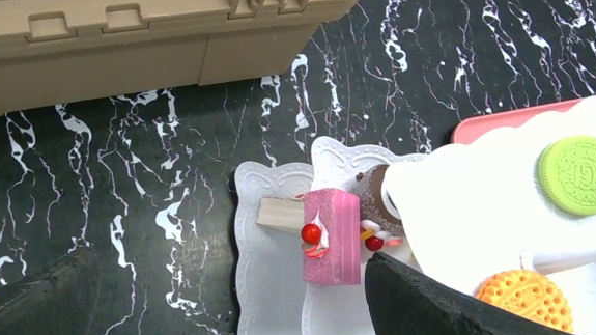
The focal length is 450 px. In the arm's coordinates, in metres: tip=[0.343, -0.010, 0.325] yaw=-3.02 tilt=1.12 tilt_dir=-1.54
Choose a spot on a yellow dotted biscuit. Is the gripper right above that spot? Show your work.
Yellow dotted biscuit: pixel (521, 291)
Spot straight below the gripper: (173, 291)
Error right in the image ≈ 0.153 m
Error up in the image ≈ -0.009 m
Image right, in the arm's axes = (cos(yaw), sin(yaw)) = (cos(-3.02), sin(-3.02)) = (-0.993, -0.121)
Image up, in the arm's axes = (-sin(yaw), cos(yaw)) = (0.121, -0.993)
Move = error right × image right + error up × image up = 0.153 × (-0.993, -0.121) + (-0.009) × (0.121, -0.993) = (-0.153, -0.010) m
Goal = tip + move = (0.343, -0.010) + (-0.153, -0.010) = (0.190, -0.020) m
Distance to move = √((-0.153)² + (-0.010)²) = 0.153 m
Lined up (within 0.02 m)? 0.153 ≥ 0.02, so no
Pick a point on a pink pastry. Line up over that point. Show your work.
Pink pastry: pixel (332, 257)
Spot straight below the gripper: (173, 291)
Error right in the image ≈ 0.095 m
Error up in the image ≈ 0.017 m
Image right, in the arm's axes = (cos(yaw), sin(yaw)) = (cos(-3.02), sin(-3.02)) = (-0.993, -0.121)
Image up, in the arm's axes = (-sin(yaw), cos(yaw)) = (0.121, -0.993)
Move = error right × image right + error up × image up = 0.095 × (-0.993, -0.121) + 0.017 × (0.121, -0.993) = (-0.092, -0.028) m
Goal = tip + move = (0.343, -0.010) + (-0.092, -0.028) = (0.251, -0.038) m
Distance to move = √((-0.092)² + (-0.028)²) = 0.096 m
Lined up to begin with (within 0.02 m)? 0.096 ≥ 0.02, so no
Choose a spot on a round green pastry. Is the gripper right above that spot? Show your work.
Round green pastry: pixel (583, 177)
Spot straight below the gripper: (173, 291)
Error right in the image ≈ 0.201 m
Error up in the image ≈ 0.052 m
Image right, in the arm's axes = (cos(yaw), sin(yaw)) = (cos(-3.02), sin(-3.02)) = (-0.993, -0.121)
Image up, in the arm's axes = (-sin(yaw), cos(yaw)) = (0.121, -0.993)
Move = error right × image right + error up × image up = 0.201 × (-0.993, -0.121) + 0.052 × (0.121, -0.993) = (-0.193, -0.076) m
Goal = tip + move = (0.343, -0.010) + (-0.193, -0.076) = (0.150, -0.086) m
Distance to move = √((-0.193)² + (-0.076)²) = 0.207 m
Lined up (within 0.02 m)? 0.207 ≥ 0.02, so no
